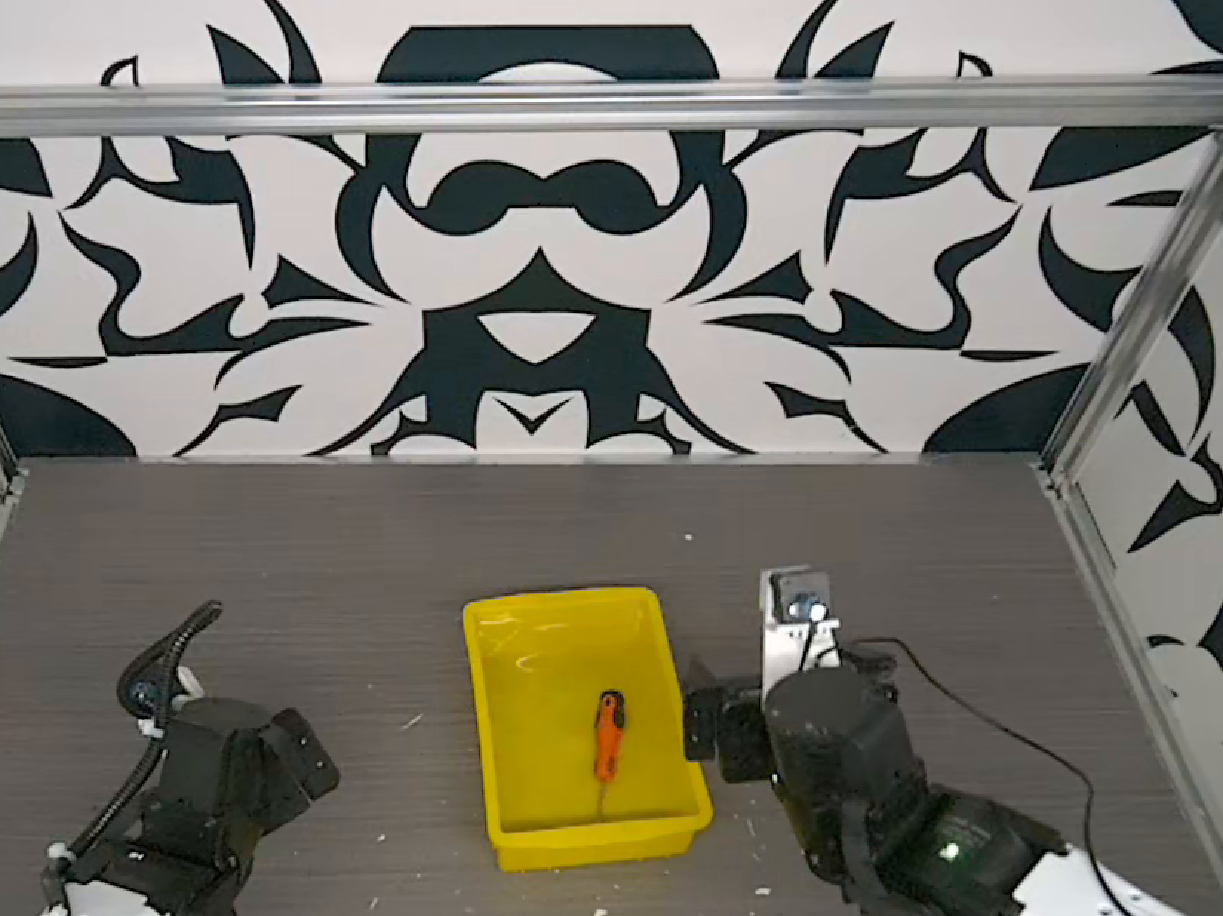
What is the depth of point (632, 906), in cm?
91.9
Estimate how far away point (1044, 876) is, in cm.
54.9
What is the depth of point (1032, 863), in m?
0.556
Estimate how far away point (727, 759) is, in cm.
72.5
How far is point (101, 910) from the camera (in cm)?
58.8
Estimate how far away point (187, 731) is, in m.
0.676
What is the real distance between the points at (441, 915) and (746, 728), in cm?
33.4
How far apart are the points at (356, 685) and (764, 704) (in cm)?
52.4
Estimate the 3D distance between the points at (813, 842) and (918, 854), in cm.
5.9
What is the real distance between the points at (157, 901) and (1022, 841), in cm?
45.4
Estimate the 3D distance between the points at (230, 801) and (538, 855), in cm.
30.9
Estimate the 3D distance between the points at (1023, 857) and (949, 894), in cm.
4.4
